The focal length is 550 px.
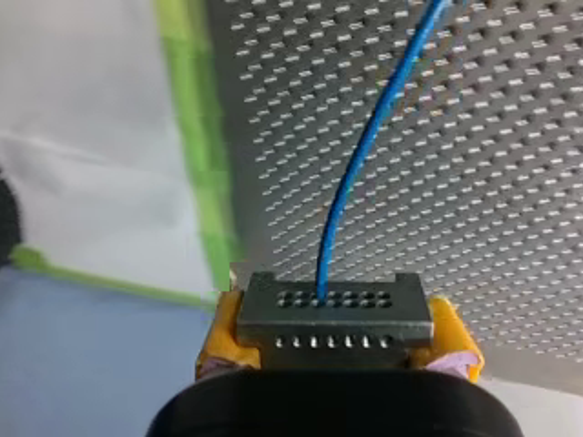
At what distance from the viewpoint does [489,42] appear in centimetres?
36.0

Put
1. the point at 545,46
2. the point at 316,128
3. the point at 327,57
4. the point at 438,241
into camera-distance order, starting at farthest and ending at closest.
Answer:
the point at 438,241
the point at 316,128
the point at 327,57
the point at 545,46

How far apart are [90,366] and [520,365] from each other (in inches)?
25.69

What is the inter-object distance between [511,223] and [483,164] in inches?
2.55

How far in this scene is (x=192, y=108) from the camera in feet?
1.57

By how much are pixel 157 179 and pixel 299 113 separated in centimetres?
18.7

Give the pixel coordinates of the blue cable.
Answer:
(367, 144)

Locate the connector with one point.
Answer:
(336,308)

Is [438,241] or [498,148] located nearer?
[498,148]

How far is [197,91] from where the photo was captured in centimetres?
46.4

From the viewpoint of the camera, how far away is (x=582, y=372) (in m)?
0.56

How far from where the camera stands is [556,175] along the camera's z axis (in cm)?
41.3

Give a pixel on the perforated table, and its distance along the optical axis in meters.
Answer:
(576, 182), 0.410 meters

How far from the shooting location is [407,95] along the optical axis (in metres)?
0.40

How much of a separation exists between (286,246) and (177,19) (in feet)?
0.79

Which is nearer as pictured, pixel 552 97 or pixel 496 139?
pixel 552 97

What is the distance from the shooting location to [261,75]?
43.2 cm

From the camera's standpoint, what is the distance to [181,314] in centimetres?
75.6

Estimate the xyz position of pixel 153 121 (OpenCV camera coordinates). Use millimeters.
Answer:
(-123, -87, 506)

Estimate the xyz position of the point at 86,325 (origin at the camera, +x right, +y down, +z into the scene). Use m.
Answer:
(-0.302, 0.158, 0.832)
